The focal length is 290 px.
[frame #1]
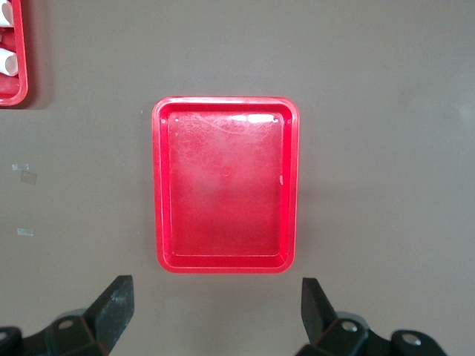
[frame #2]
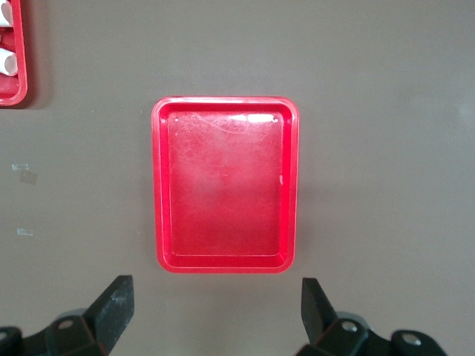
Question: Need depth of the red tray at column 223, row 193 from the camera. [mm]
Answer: Around 561 millimeters

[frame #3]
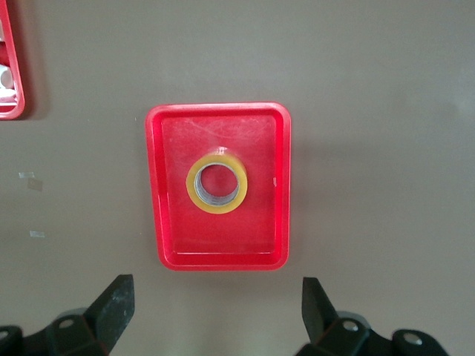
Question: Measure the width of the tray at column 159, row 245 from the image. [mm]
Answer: Around 268 millimeters

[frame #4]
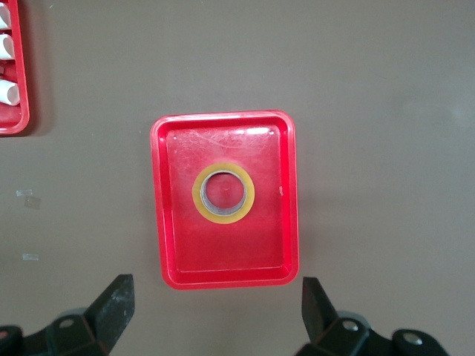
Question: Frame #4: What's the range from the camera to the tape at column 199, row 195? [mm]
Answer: Around 521 millimeters

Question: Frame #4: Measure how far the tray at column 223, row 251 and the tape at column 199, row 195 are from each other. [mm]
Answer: Around 134 millimeters

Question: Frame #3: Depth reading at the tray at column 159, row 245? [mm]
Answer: Around 584 millimeters

